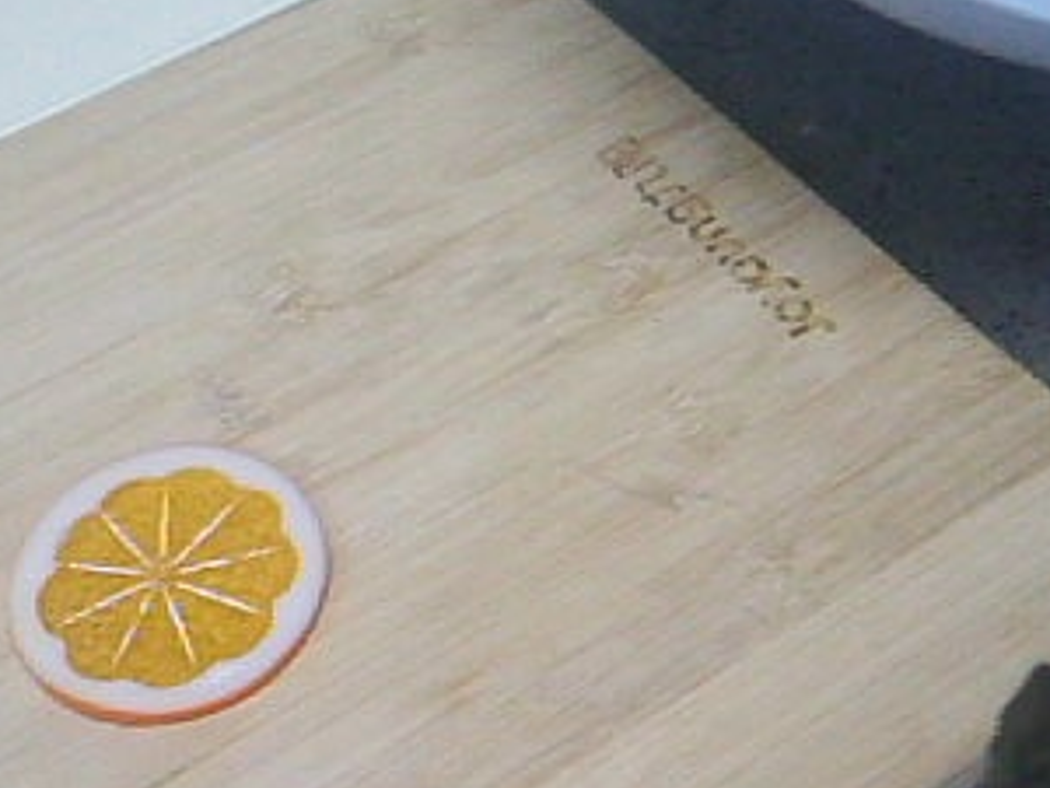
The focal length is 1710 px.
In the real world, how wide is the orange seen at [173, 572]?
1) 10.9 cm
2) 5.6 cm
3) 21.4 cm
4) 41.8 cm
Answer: 2) 5.6 cm
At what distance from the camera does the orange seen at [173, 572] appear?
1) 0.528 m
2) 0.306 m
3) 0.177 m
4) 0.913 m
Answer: 2) 0.306 m
